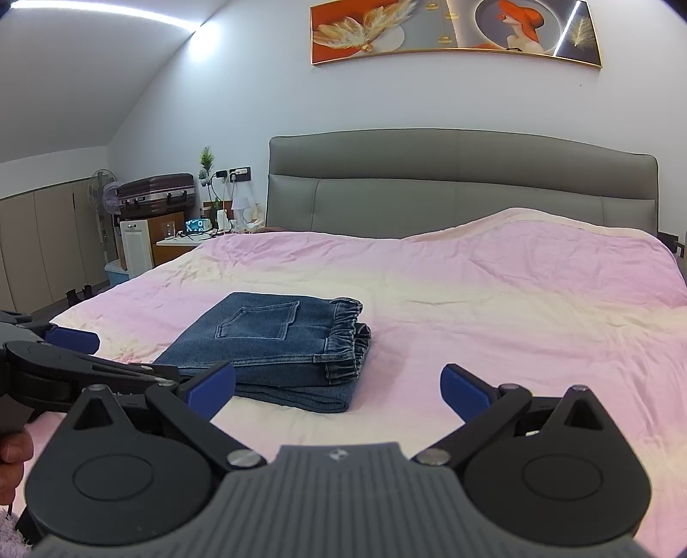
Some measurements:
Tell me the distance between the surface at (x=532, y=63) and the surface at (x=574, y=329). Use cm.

About 126.1cm, straight-line.

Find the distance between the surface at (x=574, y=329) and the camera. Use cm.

50.5cm or so.

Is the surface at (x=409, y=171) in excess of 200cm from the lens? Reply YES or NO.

NO

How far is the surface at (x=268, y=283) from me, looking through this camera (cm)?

78.5cm from the camera.

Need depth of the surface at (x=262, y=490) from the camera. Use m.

It's 0.046m away.

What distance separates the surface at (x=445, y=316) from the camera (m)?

0.599m.

